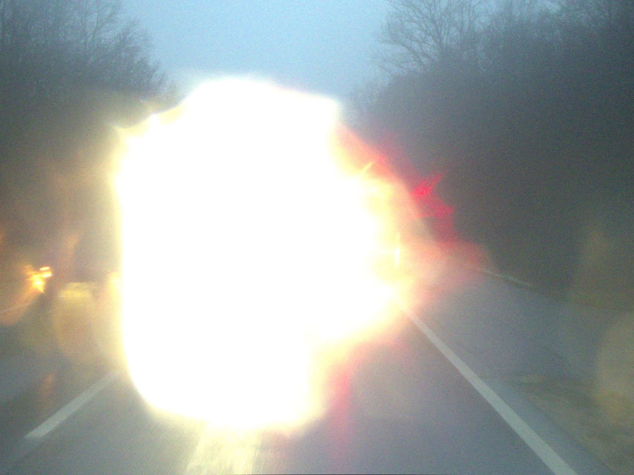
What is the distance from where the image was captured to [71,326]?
21946 mm

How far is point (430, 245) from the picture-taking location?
38597mm

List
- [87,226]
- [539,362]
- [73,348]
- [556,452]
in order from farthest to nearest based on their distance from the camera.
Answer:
[87,226] → [73,348] → [539,362] → [556,452]

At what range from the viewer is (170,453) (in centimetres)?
881

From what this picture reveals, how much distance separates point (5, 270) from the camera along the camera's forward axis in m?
43.5

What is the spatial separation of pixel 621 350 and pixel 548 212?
4668 cm

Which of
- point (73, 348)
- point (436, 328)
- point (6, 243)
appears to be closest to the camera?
point (436, 328)

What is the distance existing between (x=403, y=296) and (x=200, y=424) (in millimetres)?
14615

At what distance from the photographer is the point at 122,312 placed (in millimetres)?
22082

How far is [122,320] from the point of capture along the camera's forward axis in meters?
22.0

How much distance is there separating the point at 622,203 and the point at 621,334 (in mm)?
920

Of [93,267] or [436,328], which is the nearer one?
[436,328]

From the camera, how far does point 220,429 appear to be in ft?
31.5

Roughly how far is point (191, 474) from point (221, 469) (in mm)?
231

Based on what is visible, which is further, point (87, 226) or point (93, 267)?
point (87, 226)

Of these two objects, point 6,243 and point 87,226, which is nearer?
point 87,226

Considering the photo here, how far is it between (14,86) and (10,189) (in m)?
3.62

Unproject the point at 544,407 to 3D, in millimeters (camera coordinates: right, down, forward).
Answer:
(1938, 1443, 11569)

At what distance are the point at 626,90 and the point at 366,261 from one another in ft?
60.0

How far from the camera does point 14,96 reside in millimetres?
47777

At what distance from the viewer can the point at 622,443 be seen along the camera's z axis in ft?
30.9

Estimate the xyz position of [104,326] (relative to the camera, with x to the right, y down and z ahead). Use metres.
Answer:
(-3.45, 1.44, 22.03)

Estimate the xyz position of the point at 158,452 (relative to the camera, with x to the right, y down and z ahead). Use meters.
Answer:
(-1.02, 1.38, 8.79)
